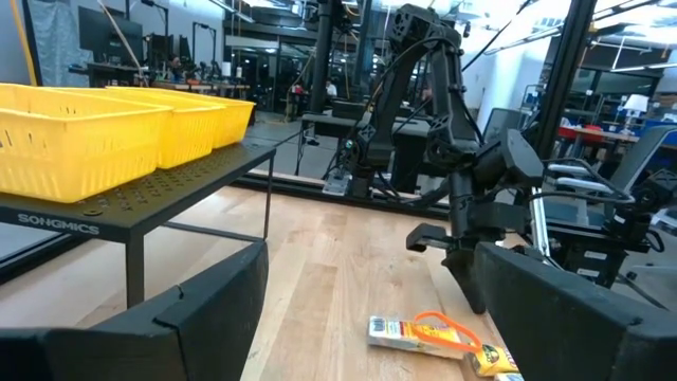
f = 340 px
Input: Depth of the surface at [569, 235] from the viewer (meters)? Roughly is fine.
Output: Estimated at 0.74 m.
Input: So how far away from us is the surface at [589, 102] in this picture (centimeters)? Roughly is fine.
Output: I'd say 426 cm.
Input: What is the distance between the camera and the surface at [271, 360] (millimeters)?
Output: It's 319 mm away.
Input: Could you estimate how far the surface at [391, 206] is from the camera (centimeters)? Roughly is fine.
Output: That's 77 cm.
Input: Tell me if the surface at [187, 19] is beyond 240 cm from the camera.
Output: Yes
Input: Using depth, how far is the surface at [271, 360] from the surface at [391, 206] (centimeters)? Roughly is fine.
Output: approx 50 cm
